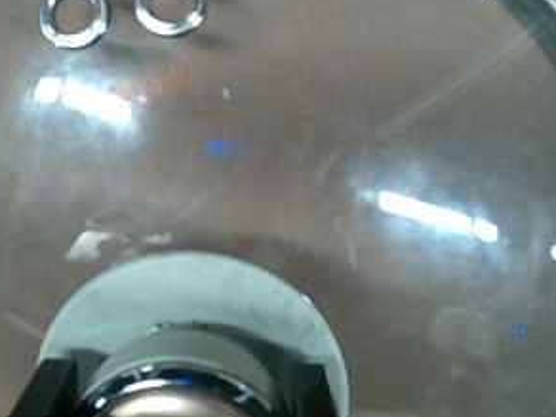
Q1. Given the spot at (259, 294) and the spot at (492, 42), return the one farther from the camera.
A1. The spot at (492, 42).

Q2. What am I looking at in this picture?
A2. It's a view of a shiny brownish surface with bright light reflections, two metal rings at the top, and a pale disc with a round, shiny metal-rimmed object at the bottom.

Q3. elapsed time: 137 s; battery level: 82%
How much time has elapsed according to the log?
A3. 137 seconds

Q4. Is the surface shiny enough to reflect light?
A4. Yes, it is.

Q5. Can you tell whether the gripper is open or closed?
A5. It's hard to say for sure, but the two dark parts at the bottom edge are apart, with a round shiny object between them.

